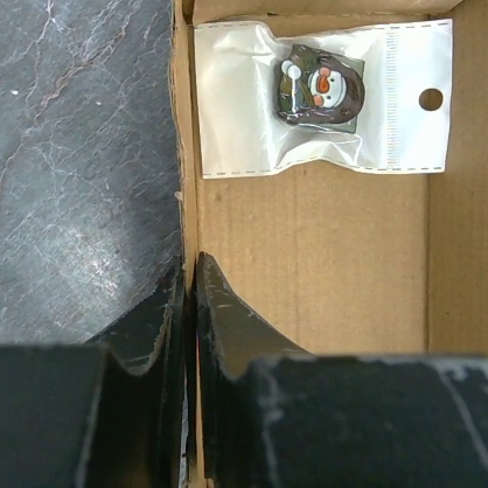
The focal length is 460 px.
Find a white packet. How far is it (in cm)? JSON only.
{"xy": [398, 137], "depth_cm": 15.5}
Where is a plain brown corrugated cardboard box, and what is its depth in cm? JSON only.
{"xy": [357, 263], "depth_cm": 16.7}
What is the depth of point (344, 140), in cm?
15.4
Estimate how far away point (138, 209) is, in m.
0.164
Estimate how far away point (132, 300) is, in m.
0.166
